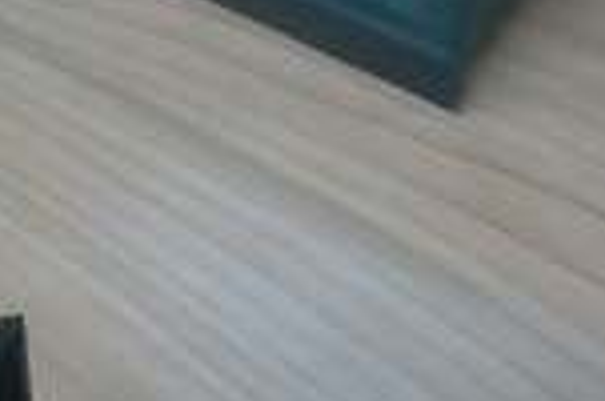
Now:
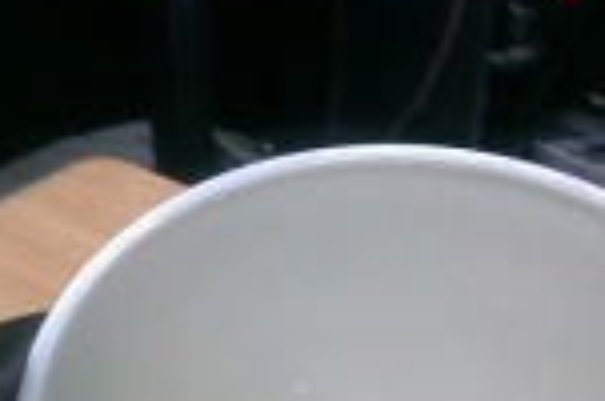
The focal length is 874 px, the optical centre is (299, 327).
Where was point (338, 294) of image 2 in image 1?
out of view
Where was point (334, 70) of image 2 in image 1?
out of view
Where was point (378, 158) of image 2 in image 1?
out of view
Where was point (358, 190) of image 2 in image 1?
out of view
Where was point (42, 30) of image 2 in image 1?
out of view
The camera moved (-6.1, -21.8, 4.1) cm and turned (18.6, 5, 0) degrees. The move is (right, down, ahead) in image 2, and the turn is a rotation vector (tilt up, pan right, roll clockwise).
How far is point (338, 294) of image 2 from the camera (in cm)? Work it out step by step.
Same point in image 1: out of view, so can't triangulate
Depth by eye ≈ 10.9 cm
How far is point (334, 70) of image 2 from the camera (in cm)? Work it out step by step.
Same point in image 1: out of view, so can't triangulate
Depth by eye ≈ 158.9 cm
